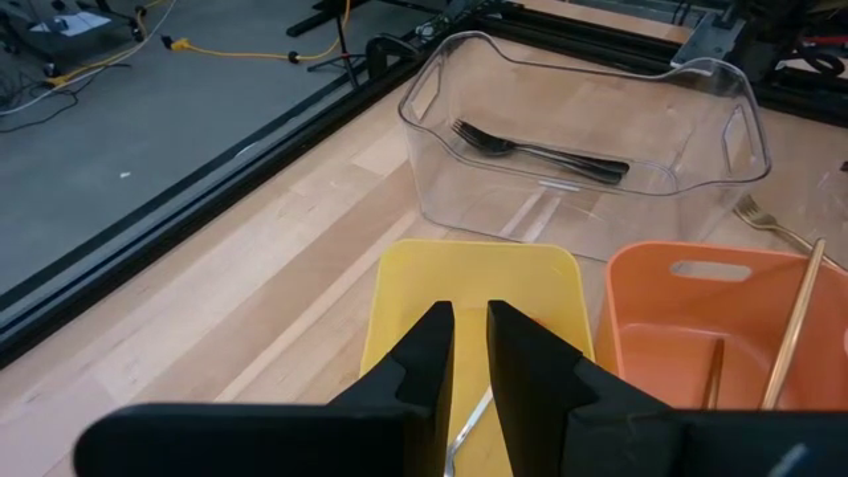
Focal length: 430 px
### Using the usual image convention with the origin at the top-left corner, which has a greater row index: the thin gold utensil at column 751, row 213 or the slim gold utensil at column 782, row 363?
the slim gold utensil

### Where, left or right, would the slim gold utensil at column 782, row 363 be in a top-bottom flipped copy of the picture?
right

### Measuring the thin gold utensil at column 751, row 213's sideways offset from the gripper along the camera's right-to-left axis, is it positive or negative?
negative

